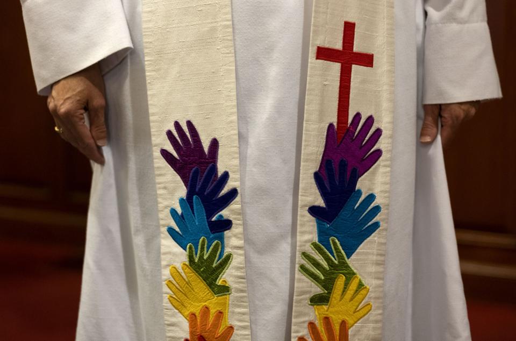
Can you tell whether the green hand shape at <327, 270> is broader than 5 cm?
yes

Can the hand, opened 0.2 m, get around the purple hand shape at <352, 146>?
yes

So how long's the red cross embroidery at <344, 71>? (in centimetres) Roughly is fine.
17

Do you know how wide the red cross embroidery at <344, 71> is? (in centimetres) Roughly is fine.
8

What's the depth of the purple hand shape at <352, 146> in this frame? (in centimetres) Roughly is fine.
137

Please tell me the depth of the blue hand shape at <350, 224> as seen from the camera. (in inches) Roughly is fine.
54

